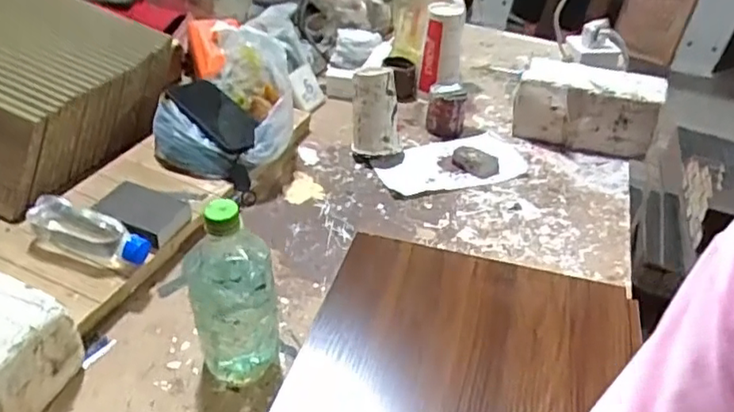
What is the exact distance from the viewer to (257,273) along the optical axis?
572 millimetres

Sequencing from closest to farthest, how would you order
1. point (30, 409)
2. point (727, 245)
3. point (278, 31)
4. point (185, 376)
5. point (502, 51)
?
point (727, 245), point (30, 409), point (185, 376), point (278, 31), point (502, 51)

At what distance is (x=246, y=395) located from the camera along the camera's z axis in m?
0.634

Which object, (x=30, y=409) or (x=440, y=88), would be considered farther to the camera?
(x=440, y=88)

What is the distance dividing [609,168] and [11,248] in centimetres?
88.9

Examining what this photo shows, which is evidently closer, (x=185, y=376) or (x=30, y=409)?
(x=30, y=409)

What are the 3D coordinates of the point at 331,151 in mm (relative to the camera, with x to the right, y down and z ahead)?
(-61, -94, 1061)

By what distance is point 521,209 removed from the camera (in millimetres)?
917

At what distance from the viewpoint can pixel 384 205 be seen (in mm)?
922

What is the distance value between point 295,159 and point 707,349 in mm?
872

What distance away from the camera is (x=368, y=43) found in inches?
55.33

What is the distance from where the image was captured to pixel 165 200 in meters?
0.818

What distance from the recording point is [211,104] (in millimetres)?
1028

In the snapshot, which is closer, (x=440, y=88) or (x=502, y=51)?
(x=440, y=88)

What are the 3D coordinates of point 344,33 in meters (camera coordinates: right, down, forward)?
(-0.054, -0.414, 1.465)

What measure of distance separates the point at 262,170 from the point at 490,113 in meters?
0.518

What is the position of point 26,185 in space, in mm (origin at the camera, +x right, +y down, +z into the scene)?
(-459, -28, 823)

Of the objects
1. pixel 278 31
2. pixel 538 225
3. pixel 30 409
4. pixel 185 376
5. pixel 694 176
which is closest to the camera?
pixel 30 409

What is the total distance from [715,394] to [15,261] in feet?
2.437

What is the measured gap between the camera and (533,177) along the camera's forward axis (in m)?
1.006

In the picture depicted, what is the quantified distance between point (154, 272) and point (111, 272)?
3.22 inches

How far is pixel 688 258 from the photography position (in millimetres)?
1758

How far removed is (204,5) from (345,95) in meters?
0.452
